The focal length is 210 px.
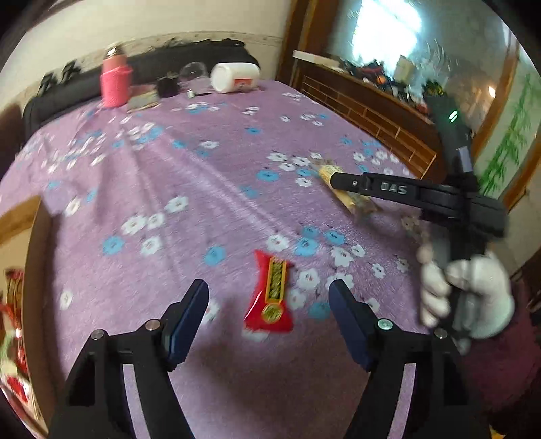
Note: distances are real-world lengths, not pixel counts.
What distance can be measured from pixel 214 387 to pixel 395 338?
0.387 feet

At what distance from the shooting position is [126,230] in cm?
17.0

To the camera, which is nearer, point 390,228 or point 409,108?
point 390,228

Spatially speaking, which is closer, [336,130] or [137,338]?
[137,338]

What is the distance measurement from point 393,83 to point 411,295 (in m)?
1.073

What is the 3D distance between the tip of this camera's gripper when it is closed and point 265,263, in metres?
0.046

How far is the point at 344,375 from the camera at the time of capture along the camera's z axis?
0.123m

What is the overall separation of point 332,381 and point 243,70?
0.609 meters

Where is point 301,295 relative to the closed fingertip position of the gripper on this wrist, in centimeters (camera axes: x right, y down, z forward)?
(2.7, 2.2, 3.4)

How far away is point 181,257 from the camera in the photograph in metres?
0.167

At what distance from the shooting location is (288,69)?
4.237 feet

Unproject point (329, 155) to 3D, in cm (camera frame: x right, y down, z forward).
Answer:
(10.0, -11.9, 31.9)

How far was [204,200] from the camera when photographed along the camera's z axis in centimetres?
21.1

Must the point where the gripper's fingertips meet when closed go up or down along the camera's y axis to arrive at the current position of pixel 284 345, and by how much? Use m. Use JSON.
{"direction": "down", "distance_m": 0.053}

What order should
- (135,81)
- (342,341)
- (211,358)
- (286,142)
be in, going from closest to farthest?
(211,358)
(342,341)
(286,142)
(135,81)

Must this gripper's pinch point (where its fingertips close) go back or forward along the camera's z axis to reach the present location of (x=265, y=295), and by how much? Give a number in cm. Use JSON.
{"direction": "forward", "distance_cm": 2.5}

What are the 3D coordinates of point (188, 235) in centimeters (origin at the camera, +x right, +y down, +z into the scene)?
(-7.4, 0.8, 18.2)

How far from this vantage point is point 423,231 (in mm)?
245

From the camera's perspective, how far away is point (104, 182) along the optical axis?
199 mm

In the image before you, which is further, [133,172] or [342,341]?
[133,172]

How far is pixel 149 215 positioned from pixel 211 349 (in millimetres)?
141

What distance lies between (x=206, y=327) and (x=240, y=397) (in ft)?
0.190

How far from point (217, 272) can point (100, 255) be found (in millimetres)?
118

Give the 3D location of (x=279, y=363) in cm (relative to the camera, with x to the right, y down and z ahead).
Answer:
(0.8, 9.8, 12.6)

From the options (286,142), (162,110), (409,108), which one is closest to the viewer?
(286,142)

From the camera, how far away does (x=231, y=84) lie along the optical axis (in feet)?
1.388

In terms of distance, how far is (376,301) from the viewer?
16.8cm
